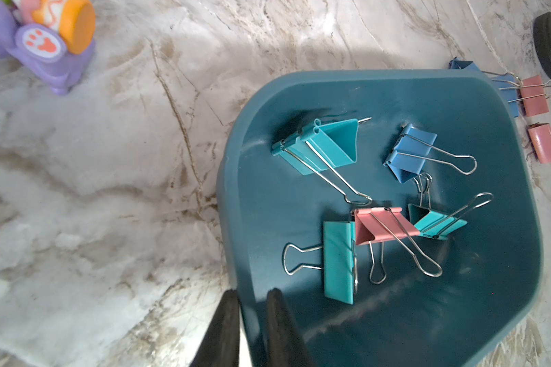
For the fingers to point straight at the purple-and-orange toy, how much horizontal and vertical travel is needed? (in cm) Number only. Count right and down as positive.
(-8.7, -9.2)
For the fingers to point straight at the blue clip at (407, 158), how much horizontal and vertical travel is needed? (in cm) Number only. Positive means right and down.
(13.1, -0.6)
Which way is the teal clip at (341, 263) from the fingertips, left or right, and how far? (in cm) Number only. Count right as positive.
5.9
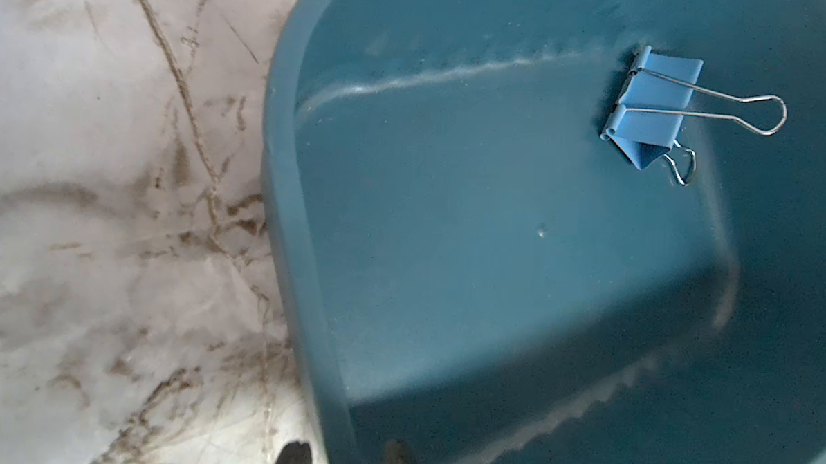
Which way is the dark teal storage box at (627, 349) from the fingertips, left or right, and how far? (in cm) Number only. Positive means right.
11.8
